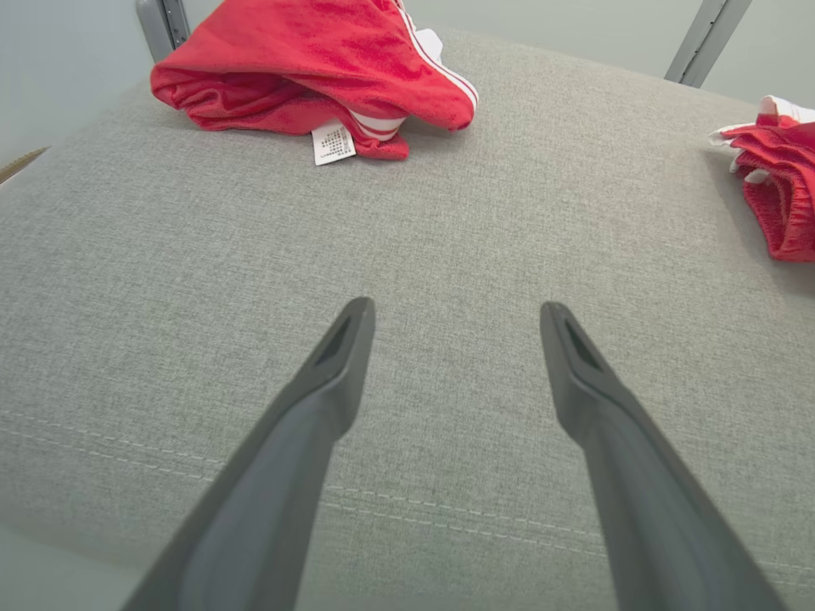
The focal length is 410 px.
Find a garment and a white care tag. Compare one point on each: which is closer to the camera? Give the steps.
Garment: at (284, 64), depth ~ 22.6 cm
White care tag: at (333, 142), depth ~ 25.9 cm
Compare the depths: 22.6 < 25.9
Closer to the camera: garment
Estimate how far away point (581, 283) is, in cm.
23.0
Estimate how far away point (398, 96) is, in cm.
23.8
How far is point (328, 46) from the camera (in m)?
0.232
